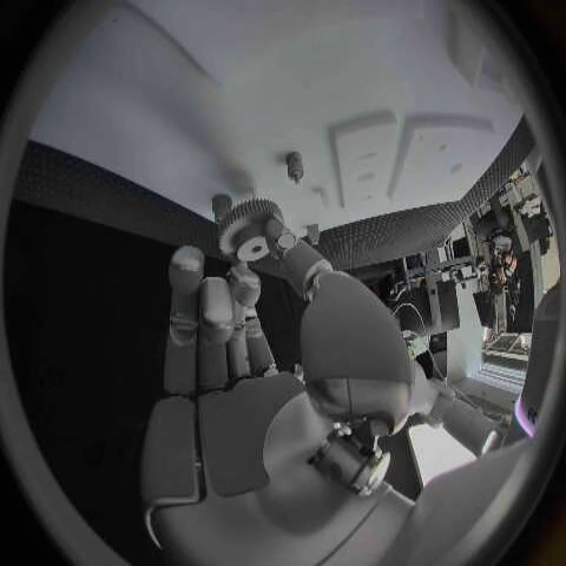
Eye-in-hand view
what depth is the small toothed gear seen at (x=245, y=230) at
4.6 in
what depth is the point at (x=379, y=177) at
5.3 in
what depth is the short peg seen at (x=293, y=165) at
4.5 in
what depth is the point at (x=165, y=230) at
7.8 in
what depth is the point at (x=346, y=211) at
8.4 in
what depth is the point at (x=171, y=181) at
4.6 in
